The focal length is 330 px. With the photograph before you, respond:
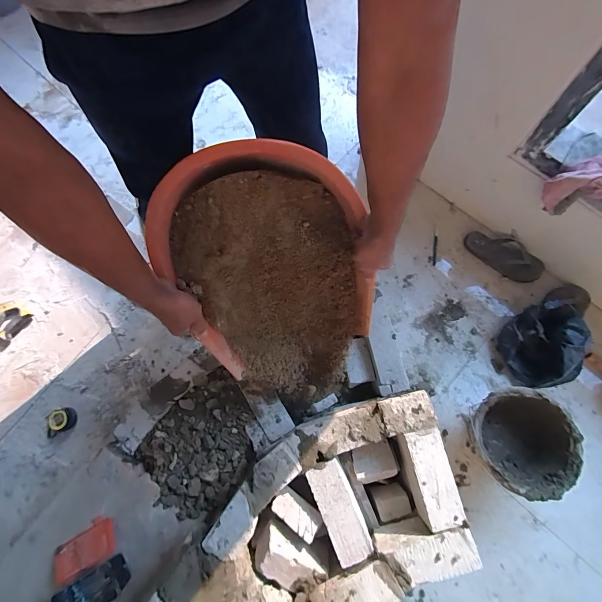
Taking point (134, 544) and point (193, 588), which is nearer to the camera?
point (193, 588)

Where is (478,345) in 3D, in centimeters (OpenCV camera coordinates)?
(55.7, 14.0, 103.8)

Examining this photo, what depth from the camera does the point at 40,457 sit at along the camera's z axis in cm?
97.9

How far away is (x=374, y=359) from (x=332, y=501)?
0.362 m

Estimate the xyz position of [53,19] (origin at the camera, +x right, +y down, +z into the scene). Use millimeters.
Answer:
(-335, -380, 448)

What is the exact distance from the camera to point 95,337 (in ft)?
3.518

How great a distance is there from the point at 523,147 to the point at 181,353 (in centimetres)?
113.5

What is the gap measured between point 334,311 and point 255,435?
1.299 feet

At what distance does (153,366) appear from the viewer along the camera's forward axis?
1.055 metres

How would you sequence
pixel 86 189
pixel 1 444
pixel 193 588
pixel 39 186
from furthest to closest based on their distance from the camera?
pixel 1 444 > pixel 193 588 > pixel 86 189 > pixel 39 186

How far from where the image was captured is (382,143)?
0.379 meters

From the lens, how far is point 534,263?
1.070 meters

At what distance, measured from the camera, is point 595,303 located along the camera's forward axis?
1.030 meters

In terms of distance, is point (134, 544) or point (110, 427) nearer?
point (134, 544)

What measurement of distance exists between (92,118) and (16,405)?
923 mm

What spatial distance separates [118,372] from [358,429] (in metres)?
0.774

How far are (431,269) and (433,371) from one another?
13.31 inches

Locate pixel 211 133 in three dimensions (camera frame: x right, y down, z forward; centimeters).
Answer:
(-35.5, -66.4, 130.9)

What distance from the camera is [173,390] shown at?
89.3 centimetres

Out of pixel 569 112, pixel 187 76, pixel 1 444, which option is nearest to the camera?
pixel 187 76

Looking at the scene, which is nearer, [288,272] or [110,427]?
[288,272]

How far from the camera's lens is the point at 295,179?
1.863ft

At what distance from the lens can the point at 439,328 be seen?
105.6 cm
